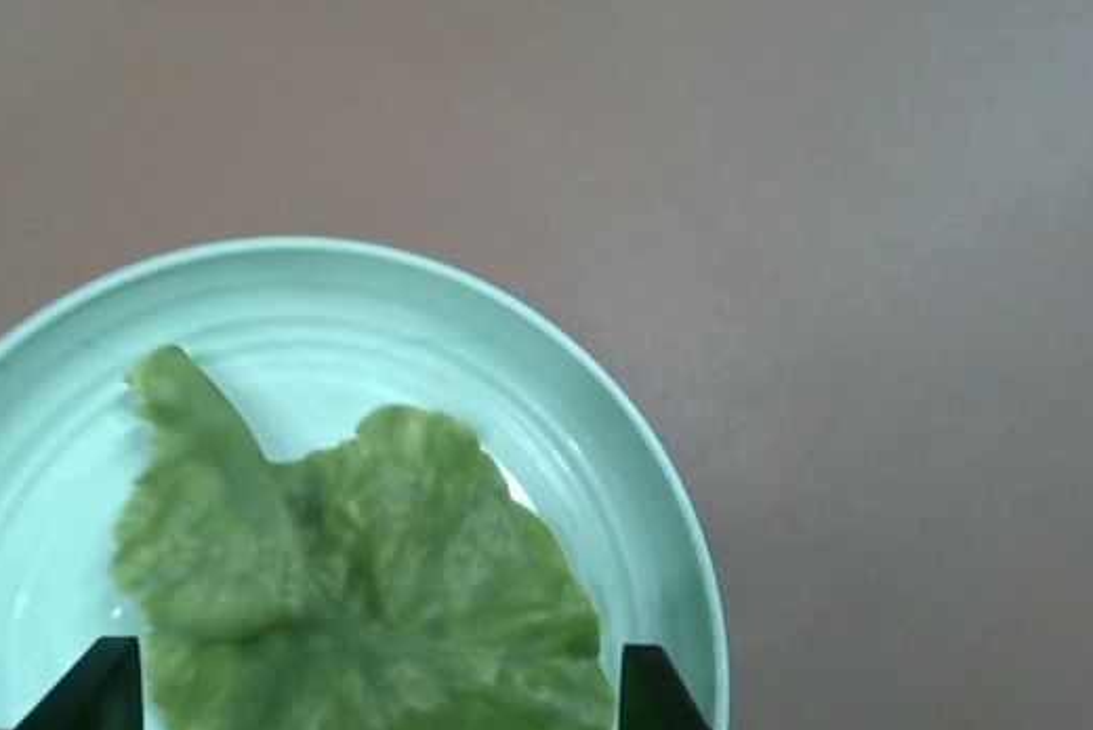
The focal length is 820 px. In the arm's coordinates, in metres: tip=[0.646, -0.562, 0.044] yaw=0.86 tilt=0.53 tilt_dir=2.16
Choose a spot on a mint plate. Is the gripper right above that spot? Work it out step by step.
Mint plate: at (595, 430)
Going straight down, the gripper lands at: (369, 692)
Gap right in the image ≈ 0.065 m
Gap up in the image ≈ 0.072 m
Image right, in the arm's axes = (cos(yaw), sin(yaw)) = (cos(0.86), sin(0.86)) = (0.652, 0.758)
Image up, in the arm's axes = (-sin(yaw), cos(yaw)) = (-0.758, 0.652)
Move = gap right × image right + gap up × image up = 0.065 × (0.652, 0.758) + 0.072 × (-0.758, 0.652) = (-0.012, 0.096) m
Goal = tip + move = (0.646, -0.562) + (-0.012, 0.096) = (0.634, -0.466) m
Length of the move = √((-0.012)² + 0.096²) = 0.097 m
Lined up (within 0.02 m)? 0.097 ≥ 0.02, so no
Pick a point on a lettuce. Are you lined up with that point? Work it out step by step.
Lettuce: at (356, 619)
Going straight down, the gripper lands at: (369, 692)
Gap right in the image ≈ -0.004 m
Gap up in the image ≈ 0.017 m
Image right, in the arm's axes = (cos(yaw), sin(yaw)) = (cos(0.86), sin(0.86)) = (0.652, 0.758)
Image up, in the arm's axes = (-sin(yaw), cos(yaw)) = (-0.758, 0.652)
Move = gap right × image right + gap up × image up = -0.004 × (0.652, 0.758) + 0.017 × (-0.758, 0.652) = (-0.015, 0.008) m
Goal = tip + move = (0.646, -0.562) + (-0.015, 0.008) = (0.631, -0.554) m
Length of the move = √((-0.015)² + 0.008²) = 0.017 m
Lined up (within 0.02 m)? 0.017 < 0.02, so yes
